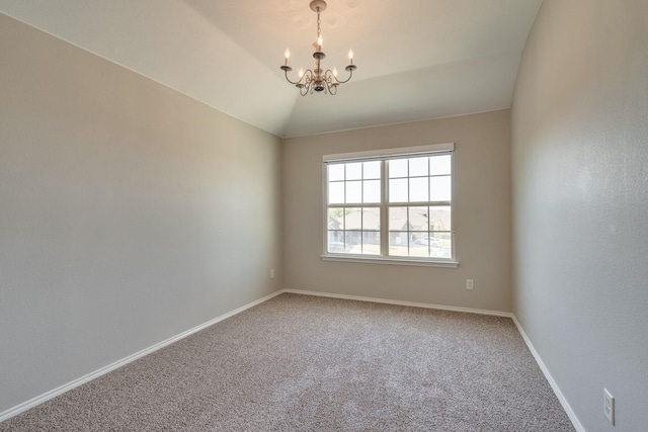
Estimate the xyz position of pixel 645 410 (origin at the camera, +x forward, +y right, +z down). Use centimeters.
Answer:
(108, 118, 71)

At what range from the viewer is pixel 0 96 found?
1787 mm

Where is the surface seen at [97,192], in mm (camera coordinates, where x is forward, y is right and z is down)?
(2281, -1751, -180)

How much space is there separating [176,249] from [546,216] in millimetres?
3209

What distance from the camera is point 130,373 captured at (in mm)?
2275

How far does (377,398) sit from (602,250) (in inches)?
60.3

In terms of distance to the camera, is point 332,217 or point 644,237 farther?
point 332,217

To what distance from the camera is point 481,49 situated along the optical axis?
2.82m

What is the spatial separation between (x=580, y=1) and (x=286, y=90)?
9.35 feet

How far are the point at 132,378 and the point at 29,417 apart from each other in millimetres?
544

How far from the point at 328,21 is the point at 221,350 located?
3004mm

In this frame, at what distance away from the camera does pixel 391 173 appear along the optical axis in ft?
13.4

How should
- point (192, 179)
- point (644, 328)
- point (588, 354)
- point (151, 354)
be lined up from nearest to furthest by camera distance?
point (644, 328) → point (588, 354) → point (151, 354) → point (192, 179)

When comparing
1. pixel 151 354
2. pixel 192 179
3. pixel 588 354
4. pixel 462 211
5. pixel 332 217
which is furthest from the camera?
pixel 332 217

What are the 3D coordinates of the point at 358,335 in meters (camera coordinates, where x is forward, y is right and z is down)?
(3.00, 0.36, 1.22)

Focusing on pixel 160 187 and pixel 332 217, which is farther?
pixel 332 217

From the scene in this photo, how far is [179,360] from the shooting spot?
2.48 meters

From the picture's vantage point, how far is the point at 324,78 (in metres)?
2.12

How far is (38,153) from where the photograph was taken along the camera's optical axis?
196 centimetres

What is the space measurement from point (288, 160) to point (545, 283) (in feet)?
11.7

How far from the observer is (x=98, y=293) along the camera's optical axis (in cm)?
228

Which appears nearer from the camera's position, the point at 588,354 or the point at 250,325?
the point at 588,354

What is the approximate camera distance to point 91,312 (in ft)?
7.31
